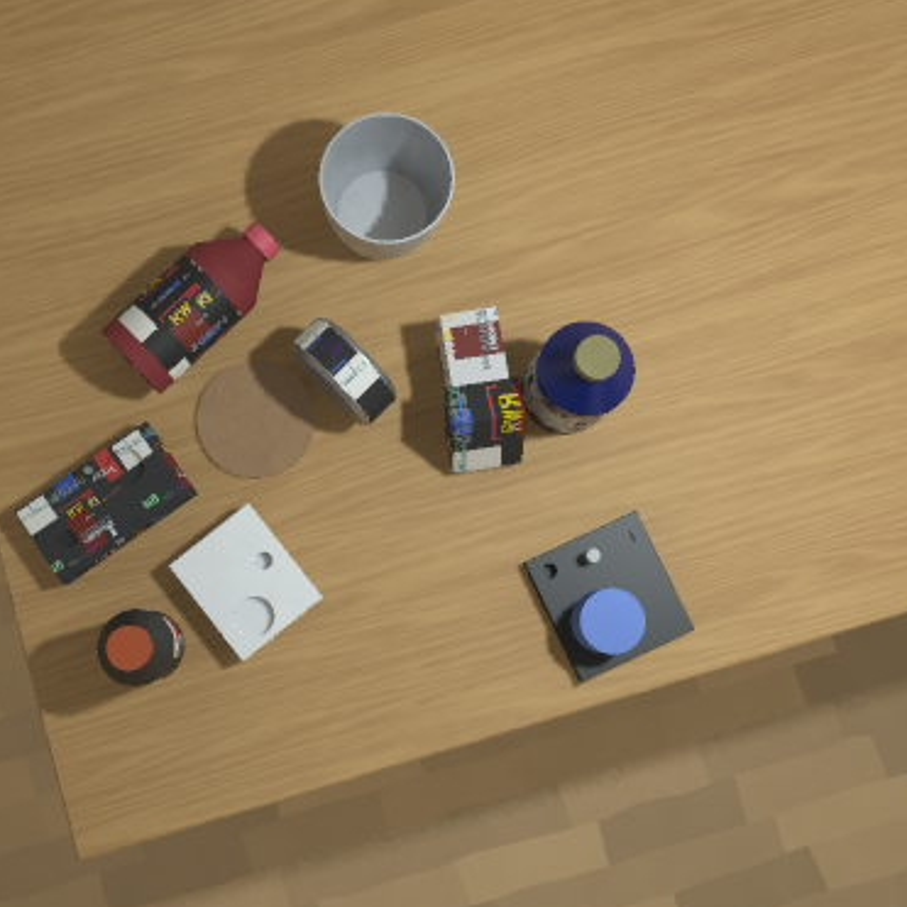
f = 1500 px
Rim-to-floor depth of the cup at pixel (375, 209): 10 cm
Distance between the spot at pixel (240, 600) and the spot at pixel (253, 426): 13 cm
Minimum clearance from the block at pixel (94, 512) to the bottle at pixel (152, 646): 5 cm
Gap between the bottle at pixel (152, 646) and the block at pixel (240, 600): 2 cm
